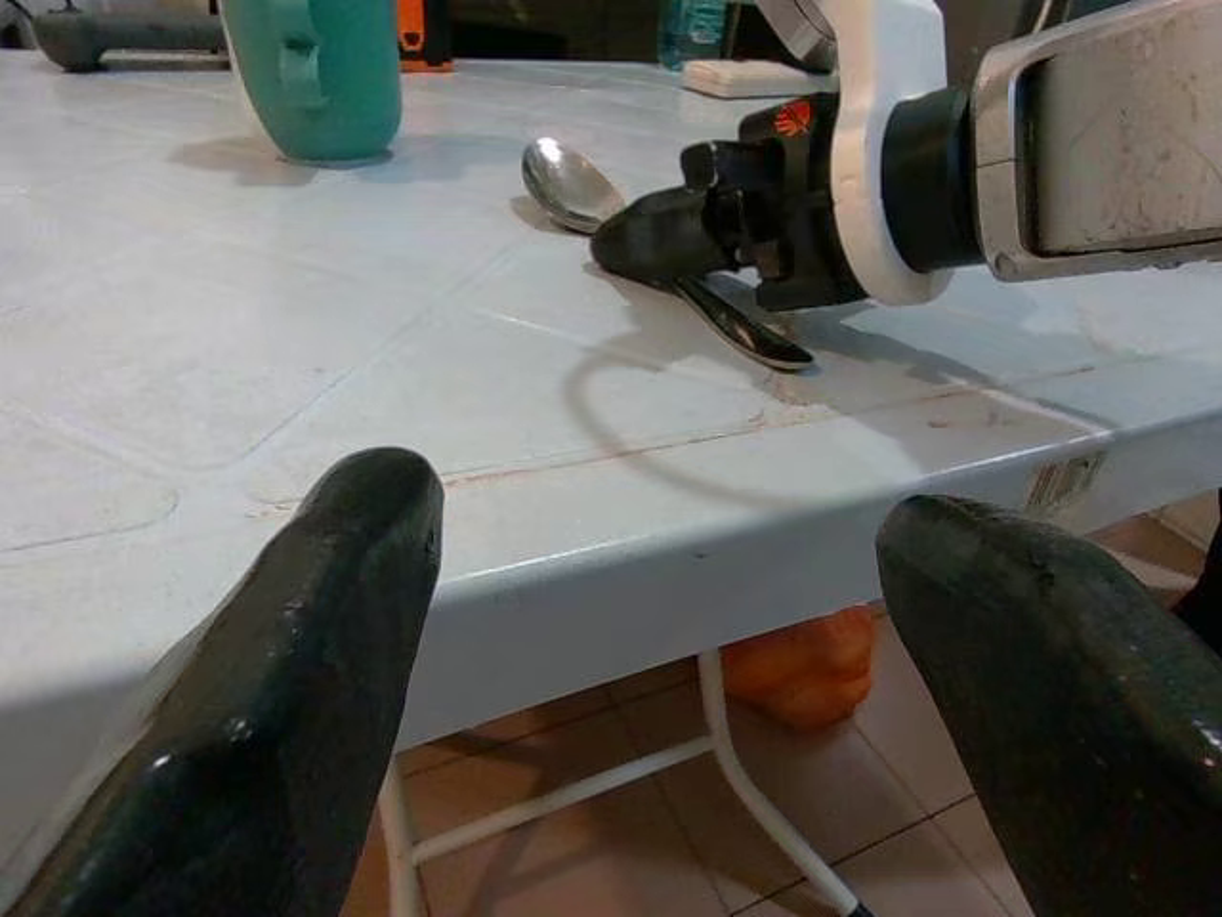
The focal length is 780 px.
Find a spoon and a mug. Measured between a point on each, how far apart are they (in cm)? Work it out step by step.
Spoon: at (566, 180), depth ≈ 32.4 cm
Mug: at (310, 79), depth ≈ 34.7 cm
Gap across the image ≈ 12.9 cm
Depth gap = 34.7 - 32.4 = 2.3 cm
Straight-line distance = √(gap across the image² + depth gap²) = √(12.9² + 2.3²) = 13.1 cm
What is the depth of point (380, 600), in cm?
7.7
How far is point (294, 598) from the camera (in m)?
0.065
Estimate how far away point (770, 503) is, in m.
0.181
